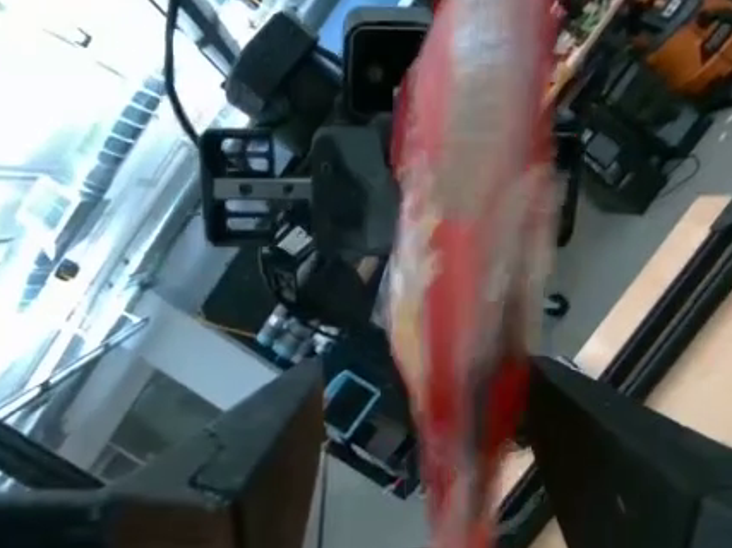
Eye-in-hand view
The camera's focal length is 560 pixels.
Q: What distance separates the surface at column 273, row 223 from the camera? [m] Roughly is fine.
A: roughly 0.3 meters
Q: What distance separates the surface at column 602, row 43 from the camera? [m] Roughly is fine.
A: roughly 2.8 meters
Q: What distance separates the surface at column 690, row 221 from the camera? [m] Roughly is fine.
A: roughly 0.8 meters
Q: What distance separates the surface at column 660, row 233 from the camera? [m] Roughly is fine.
A: roughly 2.4 meters
Q: What distance separates the surface at column 110, row 375 from the camera? [m] Roughly is fine.
A: roughly 4.6 meters
Q: What distance separates the surface at column 134, row 221 from the camera? [m] Roughly is fine.
A: roughly 4.1 meters
